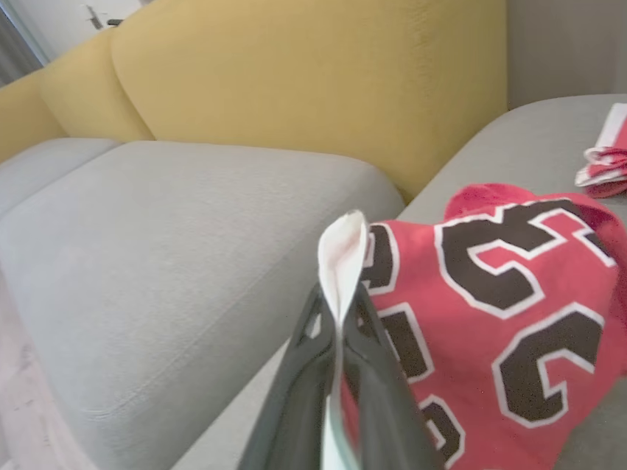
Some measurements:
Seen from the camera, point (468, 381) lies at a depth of 11.3 centimetres.
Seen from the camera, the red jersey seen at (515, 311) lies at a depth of 11.1 centimetres.
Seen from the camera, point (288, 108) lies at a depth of 74.8 centimetres.
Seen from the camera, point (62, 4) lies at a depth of 187.8 centimetres.
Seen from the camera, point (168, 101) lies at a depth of 109.7 centimetres.
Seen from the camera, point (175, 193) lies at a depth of 68.3 centimetres.
